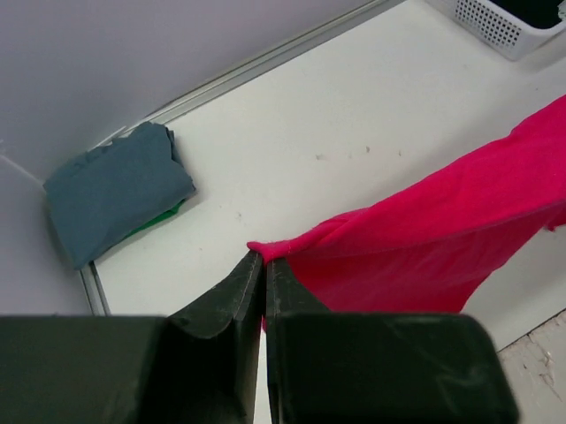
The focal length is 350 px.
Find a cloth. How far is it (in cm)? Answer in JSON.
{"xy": [118, 187], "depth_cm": 63.8}
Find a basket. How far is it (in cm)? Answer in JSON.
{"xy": [490, 22], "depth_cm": 68.0}
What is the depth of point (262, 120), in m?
0.726
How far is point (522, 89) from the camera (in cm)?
67.0
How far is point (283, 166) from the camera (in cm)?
68.0
